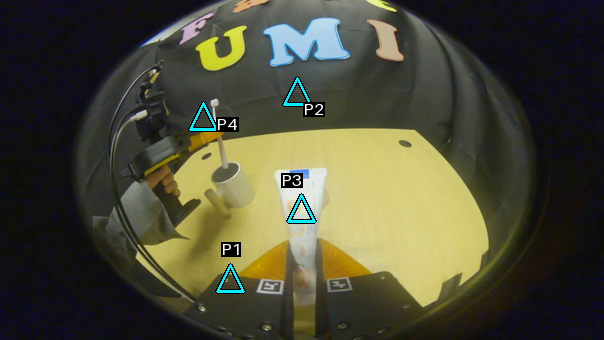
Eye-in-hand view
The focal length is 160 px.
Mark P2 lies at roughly 23.3 inches from the camera.
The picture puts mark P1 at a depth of 2.4 inches.
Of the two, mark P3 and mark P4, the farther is mark P4.
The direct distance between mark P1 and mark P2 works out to 28.5 inches.
